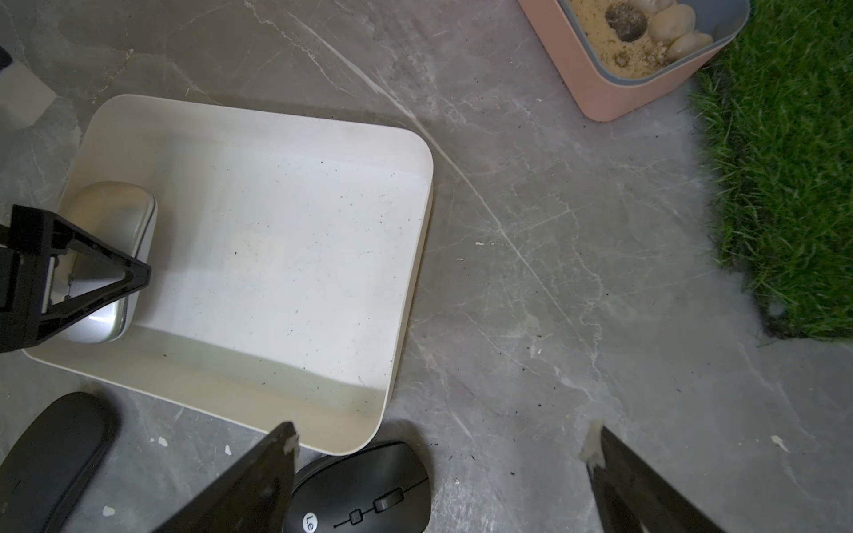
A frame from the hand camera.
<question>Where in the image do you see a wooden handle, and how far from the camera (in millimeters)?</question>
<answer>no wooden handle in view</answer>
